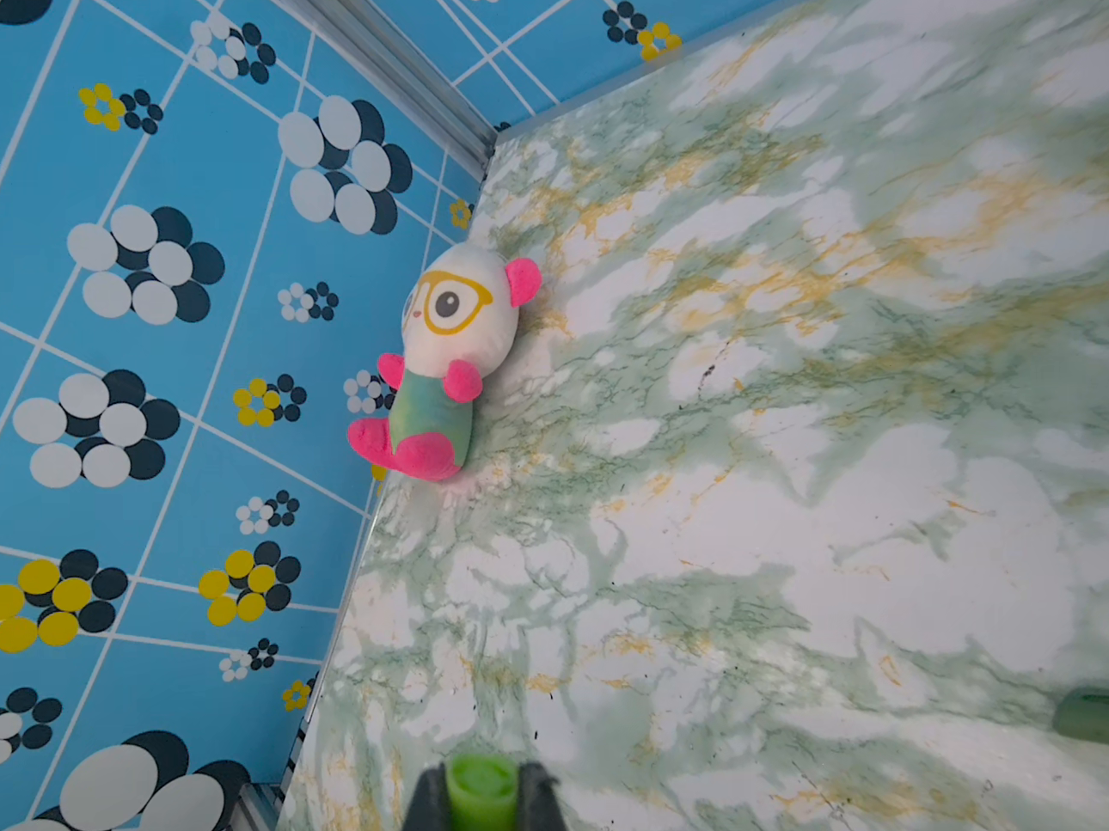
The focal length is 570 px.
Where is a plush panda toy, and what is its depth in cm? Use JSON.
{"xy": [468, 297], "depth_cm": 45.5}
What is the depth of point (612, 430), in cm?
39.5
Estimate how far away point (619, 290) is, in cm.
42.9
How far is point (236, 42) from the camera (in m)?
0.523
